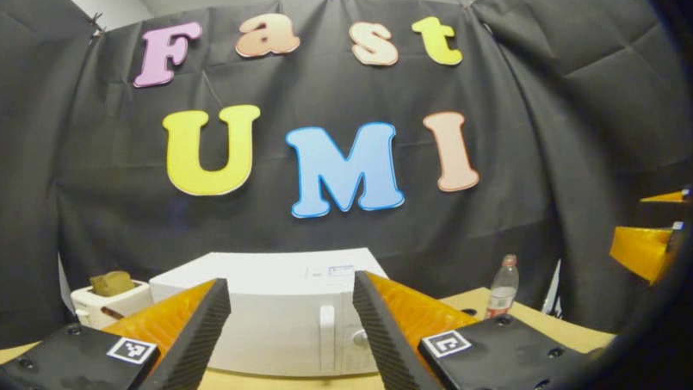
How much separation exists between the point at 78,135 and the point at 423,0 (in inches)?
69.71

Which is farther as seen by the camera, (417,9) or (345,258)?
(417,9)

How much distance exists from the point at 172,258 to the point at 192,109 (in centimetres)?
59.2

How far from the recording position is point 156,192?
744 mm

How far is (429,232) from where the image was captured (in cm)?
89.7

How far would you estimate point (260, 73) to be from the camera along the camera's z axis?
860 millimetres

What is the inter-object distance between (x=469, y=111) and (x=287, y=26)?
834 mm

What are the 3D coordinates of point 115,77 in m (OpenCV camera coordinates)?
(-0.938, -0.533, 0.737)

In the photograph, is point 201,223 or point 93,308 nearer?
point 93,308

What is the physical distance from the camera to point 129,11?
133.0cm

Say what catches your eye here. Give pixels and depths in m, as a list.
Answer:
- shut white microwave [267, 317]: 0.422 m

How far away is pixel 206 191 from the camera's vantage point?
2.575 ft

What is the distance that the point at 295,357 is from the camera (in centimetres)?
43.0

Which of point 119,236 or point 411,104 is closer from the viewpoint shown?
point 119,236

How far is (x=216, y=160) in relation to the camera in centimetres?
81.0

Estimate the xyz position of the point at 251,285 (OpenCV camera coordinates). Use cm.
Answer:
(-15.4, 18.4, 43.7)

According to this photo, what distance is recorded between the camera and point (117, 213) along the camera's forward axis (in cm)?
69.9

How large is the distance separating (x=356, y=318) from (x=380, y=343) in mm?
374
